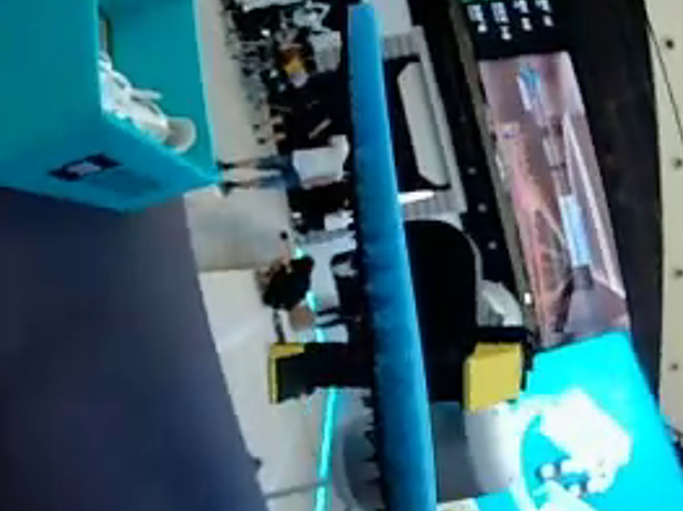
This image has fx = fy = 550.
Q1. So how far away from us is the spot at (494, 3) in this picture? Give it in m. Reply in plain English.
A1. The distance from the camera to the spot at (494, 3) is 6.701 m.

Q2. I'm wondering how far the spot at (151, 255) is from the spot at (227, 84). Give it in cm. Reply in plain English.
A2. The estimated distance from the spot at (151, 255) to the spot at (227, 84) is 560.4 cm.

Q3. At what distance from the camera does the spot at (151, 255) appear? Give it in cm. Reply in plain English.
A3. From the viewpoint of this photo, the spot at (151, 255) is 78.4 cm away.

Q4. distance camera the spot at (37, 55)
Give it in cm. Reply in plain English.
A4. The range from the camera to the spot at (37, 55) is 35.0 cm.

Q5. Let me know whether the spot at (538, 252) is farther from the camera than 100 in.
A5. Yep.

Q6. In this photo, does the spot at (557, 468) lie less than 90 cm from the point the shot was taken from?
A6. Nope.

